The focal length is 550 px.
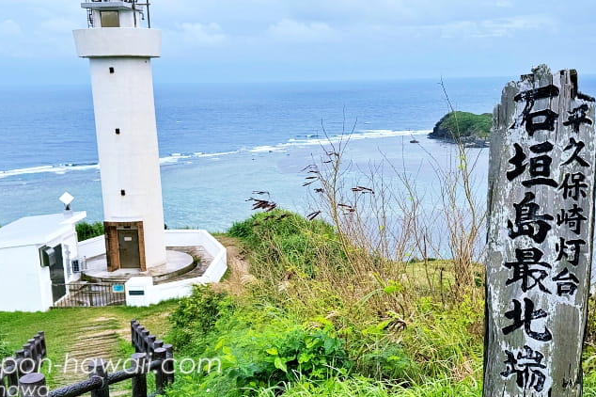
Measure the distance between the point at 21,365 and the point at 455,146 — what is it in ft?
15.2

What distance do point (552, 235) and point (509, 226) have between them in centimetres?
15

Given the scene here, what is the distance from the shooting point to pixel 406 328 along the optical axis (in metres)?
3.57

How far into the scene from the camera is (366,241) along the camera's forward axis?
435 centimetres

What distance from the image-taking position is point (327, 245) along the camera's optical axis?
5508 mm

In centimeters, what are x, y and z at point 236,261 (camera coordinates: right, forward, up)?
(-145, 1304, -147)

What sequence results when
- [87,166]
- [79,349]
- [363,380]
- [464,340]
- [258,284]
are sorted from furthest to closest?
[87,166]
[79,349]
[258,284]
[464,340]
[363,380]

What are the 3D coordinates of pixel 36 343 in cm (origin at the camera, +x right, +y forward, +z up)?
(-293, 621, -162)

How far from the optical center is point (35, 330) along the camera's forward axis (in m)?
8.92

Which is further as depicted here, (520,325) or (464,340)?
(464,340)

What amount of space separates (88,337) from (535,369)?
7717 millimetres

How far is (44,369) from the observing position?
656 cm

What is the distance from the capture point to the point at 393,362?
3316 mm

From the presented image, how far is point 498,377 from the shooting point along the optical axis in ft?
7.00

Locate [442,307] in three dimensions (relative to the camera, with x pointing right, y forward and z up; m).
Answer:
(1.02, 3.94, -0.77)

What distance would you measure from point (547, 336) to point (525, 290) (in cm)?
19

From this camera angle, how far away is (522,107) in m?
1.97

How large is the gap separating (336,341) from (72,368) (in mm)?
4982

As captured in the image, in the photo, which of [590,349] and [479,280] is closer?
[590,349]

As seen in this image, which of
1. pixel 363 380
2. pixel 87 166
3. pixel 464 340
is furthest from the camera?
pixel 87 166

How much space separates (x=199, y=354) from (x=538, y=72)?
4736 mm

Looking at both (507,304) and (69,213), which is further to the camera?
(69,213)

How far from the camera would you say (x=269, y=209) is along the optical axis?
4.08m
